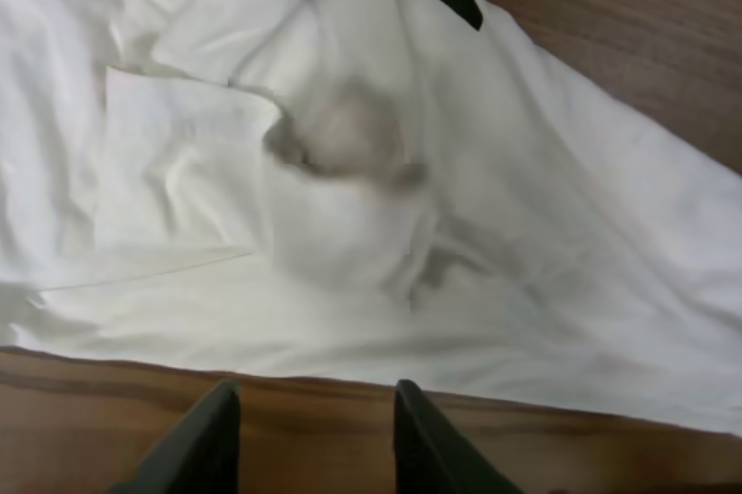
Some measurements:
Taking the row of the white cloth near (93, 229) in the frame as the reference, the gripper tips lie below it.
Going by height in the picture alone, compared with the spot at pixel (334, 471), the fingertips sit higher.
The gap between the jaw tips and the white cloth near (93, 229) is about 148 mm.
